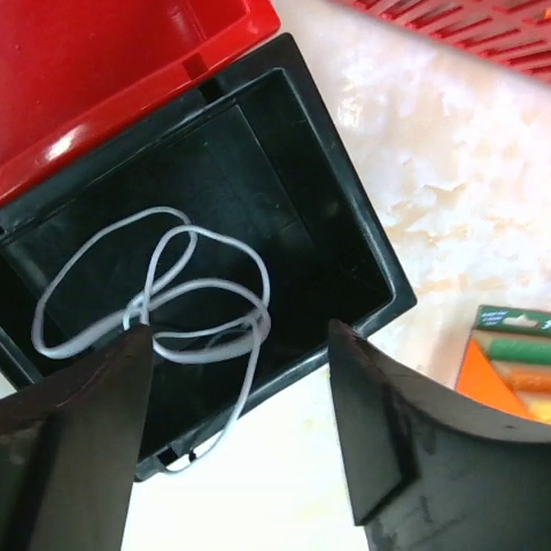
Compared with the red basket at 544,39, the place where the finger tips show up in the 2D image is lower.
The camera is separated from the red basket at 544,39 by 0.197 metres.
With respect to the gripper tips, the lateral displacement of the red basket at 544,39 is 0.135 metres right.
